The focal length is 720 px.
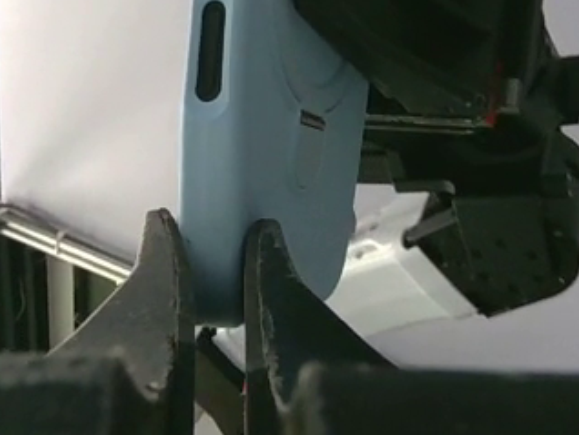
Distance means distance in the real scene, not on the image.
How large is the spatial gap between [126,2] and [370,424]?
0.798 meters

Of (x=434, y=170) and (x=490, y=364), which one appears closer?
(x=434, y=170)

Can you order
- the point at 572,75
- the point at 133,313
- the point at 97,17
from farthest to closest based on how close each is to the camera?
the point at 97,17
the point at 572,75
the point at 133,313

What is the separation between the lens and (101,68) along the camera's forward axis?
837 millimetres

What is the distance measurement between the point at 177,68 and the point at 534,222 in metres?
0.564

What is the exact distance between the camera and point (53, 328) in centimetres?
374.3

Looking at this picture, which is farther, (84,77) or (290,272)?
(84,77)

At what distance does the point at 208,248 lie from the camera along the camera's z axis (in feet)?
0.434

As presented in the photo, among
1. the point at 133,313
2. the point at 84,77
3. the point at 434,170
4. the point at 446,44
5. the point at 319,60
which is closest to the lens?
the point at 133,313

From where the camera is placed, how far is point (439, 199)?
35.0 centimetres

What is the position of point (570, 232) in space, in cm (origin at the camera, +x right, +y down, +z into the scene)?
(11.9, 0.5, 31.5)

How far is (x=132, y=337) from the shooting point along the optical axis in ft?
0.283

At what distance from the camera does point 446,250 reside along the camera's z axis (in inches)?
13.50

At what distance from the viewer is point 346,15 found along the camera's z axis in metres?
0.160

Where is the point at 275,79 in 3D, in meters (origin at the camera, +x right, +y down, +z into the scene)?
(-0.003, -0.028, 0.145)

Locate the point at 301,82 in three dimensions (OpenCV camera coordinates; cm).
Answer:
(0.3, -3.0, 15.6)

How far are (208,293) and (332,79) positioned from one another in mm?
66

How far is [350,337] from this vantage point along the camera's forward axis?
8.7 cm

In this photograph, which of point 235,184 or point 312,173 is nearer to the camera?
point 235,184

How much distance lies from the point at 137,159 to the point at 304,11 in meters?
0.771

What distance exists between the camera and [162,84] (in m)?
0.816

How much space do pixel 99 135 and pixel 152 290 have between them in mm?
837

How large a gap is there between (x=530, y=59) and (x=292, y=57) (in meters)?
0.099
